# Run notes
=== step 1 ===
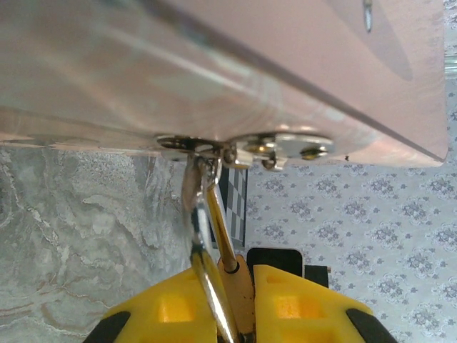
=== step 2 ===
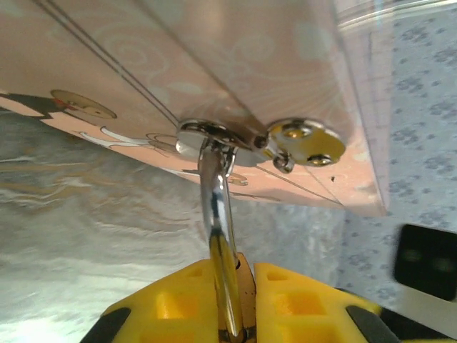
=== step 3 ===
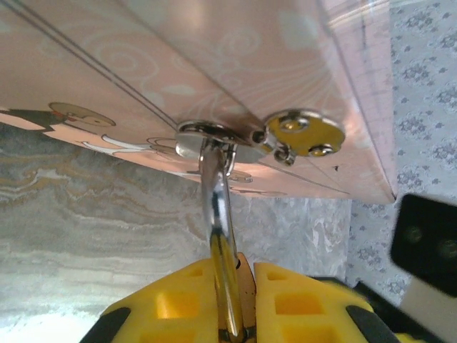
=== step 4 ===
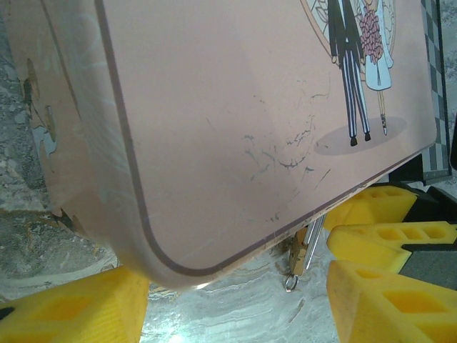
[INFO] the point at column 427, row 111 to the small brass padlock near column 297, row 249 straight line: 133 mm
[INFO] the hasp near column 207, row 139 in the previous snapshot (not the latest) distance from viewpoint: 67 mm
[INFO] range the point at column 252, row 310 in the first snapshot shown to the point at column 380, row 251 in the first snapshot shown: 662 mm
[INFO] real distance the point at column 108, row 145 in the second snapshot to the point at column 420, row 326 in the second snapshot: 197 mm
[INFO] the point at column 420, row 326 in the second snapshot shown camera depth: 165 mm
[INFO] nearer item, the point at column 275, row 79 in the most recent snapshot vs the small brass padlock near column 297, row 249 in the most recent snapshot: the point at column 275, row 79 in the most recent snapshot
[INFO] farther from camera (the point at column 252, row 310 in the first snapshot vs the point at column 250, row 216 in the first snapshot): the point at column 250, row 216 in the first snapshot
